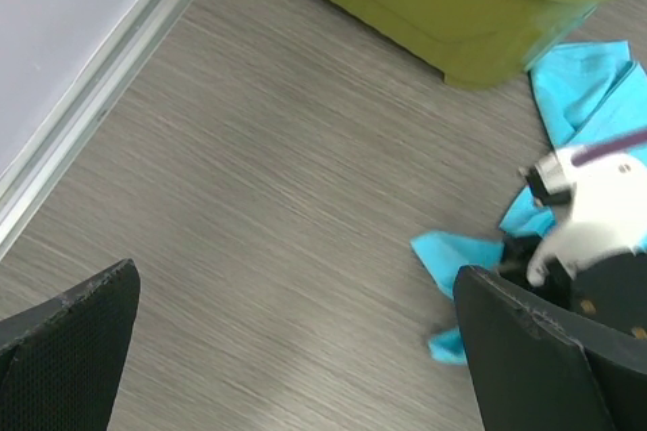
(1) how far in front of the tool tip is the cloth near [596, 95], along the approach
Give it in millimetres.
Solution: Approx. 305mm.
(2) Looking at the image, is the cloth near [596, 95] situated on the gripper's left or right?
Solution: Hmm, right.
